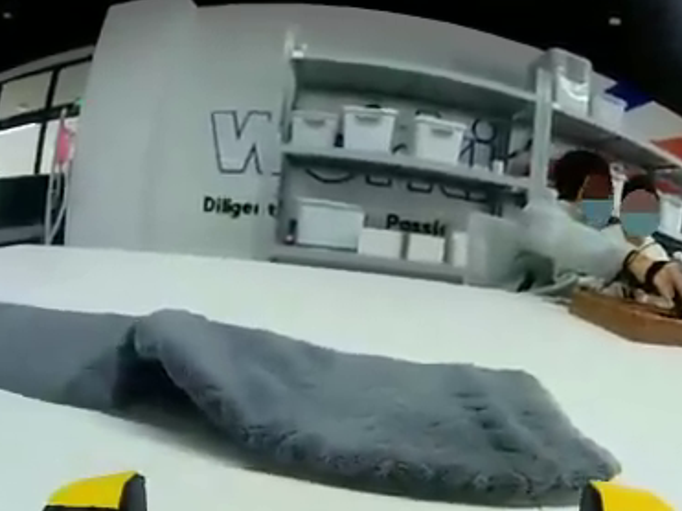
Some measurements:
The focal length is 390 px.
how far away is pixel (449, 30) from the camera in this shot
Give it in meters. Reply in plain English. It's 2.57 m away.
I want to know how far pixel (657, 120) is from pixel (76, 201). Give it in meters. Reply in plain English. Just about 5.08 m.
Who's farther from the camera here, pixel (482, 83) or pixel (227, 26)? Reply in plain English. Looks like pixel (227, 26).
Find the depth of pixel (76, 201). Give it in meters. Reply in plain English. I'd estimate 2.46 m.
